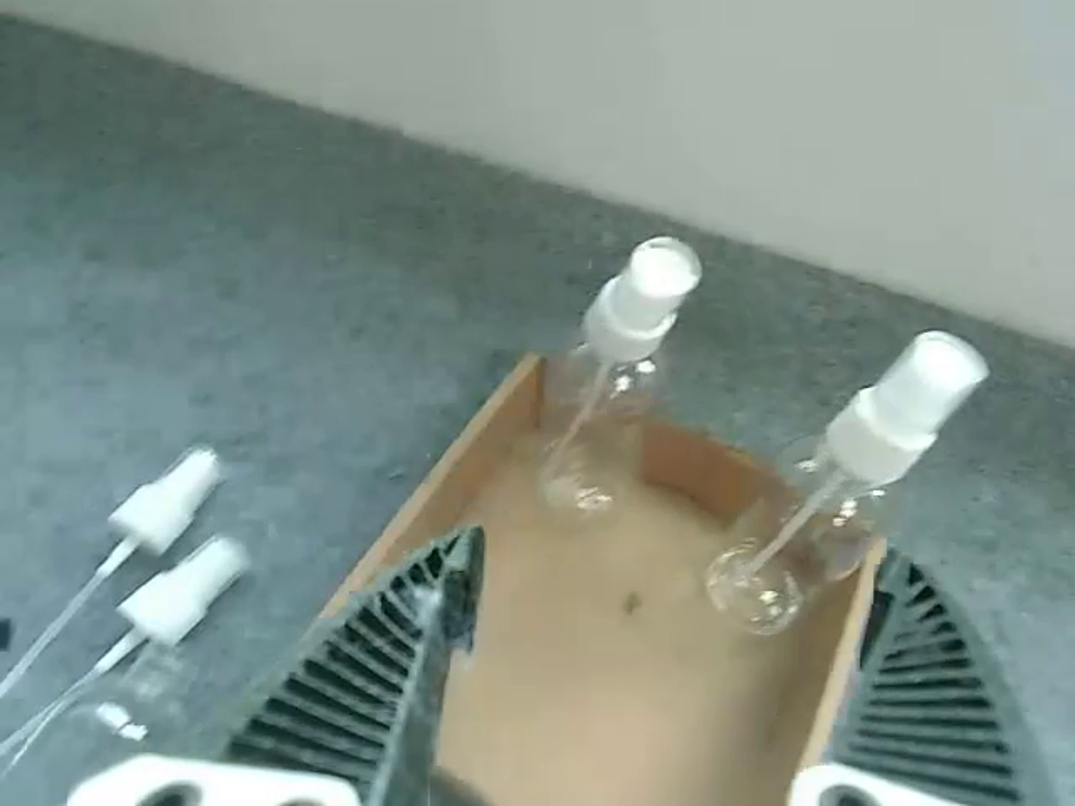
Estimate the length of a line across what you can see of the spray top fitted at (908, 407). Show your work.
True size ≈ 2.0 cm
Edges: (880, 380), (936, 435)
Size in the image = sqrt((936 - 880)^2 + (435 - 380)^2) = 78 px
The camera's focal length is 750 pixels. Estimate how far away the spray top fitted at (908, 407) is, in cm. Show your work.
Distance from the camera = focal length * true size / size in the image = 750 * 2.0 / 78 = 19.2 cm
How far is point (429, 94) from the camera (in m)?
0.42
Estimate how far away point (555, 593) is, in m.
0.29
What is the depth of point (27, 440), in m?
0.31
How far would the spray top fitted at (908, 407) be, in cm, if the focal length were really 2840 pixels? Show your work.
Distance from the camera = focal length * true size / size in the image = 2840 * 2.0 / 78 = 72.8 cm
